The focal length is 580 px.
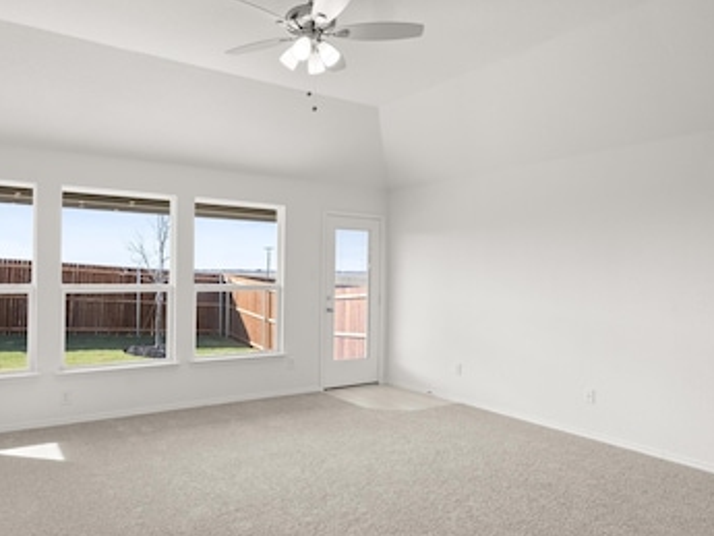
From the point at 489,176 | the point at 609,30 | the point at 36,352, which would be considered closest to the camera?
the point at 609,30

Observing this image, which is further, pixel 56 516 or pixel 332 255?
pixel 332 255

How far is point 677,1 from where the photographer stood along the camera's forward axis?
337 centimetres

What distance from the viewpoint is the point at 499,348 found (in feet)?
18.4

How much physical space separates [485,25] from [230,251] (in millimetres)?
3301

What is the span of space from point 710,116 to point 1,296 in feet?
17.9

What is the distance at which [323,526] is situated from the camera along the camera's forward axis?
299 centimetres

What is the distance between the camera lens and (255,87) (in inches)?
182

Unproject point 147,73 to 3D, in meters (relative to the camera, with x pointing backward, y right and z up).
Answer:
(-4.13, -1.54, 1.42)

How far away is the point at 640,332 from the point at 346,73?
2.98 m

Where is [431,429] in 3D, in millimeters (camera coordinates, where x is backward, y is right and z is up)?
(-4926, 606, -1357)

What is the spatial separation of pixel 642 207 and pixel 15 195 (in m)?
4.98

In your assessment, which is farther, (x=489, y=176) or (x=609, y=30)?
(x=489, y=176)

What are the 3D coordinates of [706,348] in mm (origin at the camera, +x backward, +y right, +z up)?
(-4219, 2396, -560)

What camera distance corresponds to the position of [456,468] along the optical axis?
3967 millimetres

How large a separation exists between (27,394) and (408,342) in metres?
3.85

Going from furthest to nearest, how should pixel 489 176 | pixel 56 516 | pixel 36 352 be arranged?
pixel 489 176, pixel 36 352, pixel 56 516

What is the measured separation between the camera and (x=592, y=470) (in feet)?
13.2

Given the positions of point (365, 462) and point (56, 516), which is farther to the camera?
point (365, 462)

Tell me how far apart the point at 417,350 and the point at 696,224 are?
3.03 metres

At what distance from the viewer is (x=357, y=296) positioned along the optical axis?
675 cm

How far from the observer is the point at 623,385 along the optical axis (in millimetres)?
4678

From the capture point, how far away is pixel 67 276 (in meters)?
4.82
